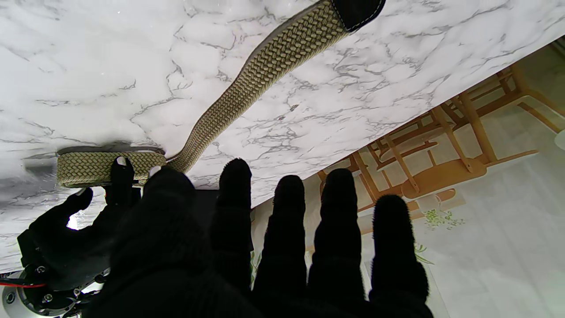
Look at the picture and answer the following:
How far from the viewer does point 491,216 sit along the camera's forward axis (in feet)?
1.665

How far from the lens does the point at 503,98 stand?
542mm

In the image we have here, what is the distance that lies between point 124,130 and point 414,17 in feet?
1.036

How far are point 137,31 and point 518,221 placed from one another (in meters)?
0.696

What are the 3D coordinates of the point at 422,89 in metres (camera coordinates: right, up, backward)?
(0.221, 0.120, -0.364)

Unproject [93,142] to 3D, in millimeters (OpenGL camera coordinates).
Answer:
(-205, 29, -267)

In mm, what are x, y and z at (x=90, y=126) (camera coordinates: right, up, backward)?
(-189, 43, -243)

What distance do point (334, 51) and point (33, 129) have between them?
11.76 inches

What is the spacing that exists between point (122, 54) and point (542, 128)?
0.743m

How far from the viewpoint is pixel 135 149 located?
0.990 ft

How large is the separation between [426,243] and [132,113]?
2.081 feet

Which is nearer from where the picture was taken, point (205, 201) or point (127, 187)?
point (127, 187)

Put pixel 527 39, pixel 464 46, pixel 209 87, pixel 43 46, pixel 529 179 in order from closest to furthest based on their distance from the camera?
pixel 43 46
pixel 209 87
pixel 464 46
pixel 527 39
pixel 529 179

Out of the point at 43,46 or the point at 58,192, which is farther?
the point at 58,192

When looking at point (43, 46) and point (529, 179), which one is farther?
point (529, 179)

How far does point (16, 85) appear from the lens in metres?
0.179

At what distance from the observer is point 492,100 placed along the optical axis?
553 mm

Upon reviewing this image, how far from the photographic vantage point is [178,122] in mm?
276

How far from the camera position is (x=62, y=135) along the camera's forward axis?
24.4cm

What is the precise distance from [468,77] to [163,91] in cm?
43.0

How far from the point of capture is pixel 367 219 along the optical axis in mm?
660

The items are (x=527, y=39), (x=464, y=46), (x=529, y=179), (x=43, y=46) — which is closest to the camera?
(x=43, y=46)

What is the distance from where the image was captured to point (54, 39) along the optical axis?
0.156 meters
